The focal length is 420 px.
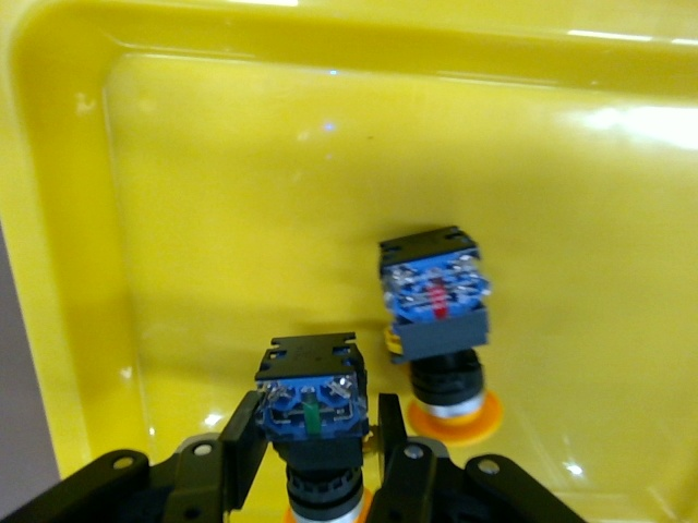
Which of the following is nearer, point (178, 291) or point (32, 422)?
point (178, 291)

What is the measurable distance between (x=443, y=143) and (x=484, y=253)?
0.156ft

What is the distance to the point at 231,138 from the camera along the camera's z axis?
0.154 m

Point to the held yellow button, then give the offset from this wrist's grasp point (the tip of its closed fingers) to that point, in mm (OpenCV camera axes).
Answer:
[311,409], offset (-3, -11, -24)

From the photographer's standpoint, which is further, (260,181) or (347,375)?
(260,181)

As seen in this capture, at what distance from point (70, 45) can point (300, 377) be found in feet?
0.410

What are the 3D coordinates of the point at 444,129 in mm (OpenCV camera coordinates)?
(34, -49, 153)

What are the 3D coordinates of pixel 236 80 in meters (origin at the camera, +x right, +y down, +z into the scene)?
(-0.040, -0.064, 0.147)

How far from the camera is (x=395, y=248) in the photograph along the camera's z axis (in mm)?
157

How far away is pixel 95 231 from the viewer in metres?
0.155

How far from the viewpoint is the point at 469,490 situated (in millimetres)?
105

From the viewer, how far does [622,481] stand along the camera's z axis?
0.712 feet

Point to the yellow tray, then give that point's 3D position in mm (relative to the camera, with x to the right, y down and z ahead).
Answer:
[64, 272], at (-100, 3, 146)

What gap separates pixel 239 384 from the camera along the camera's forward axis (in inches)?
7.53

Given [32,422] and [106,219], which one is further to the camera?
[32,422]

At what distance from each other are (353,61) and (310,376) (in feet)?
0.347

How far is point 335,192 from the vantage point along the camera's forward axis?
0.529 feet

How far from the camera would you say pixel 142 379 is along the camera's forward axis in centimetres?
18.9

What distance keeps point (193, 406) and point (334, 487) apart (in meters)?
0.084

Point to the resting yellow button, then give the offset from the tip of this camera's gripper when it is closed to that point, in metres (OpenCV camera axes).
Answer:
(435, 316), offset (0.040, -0.041, -0.016)
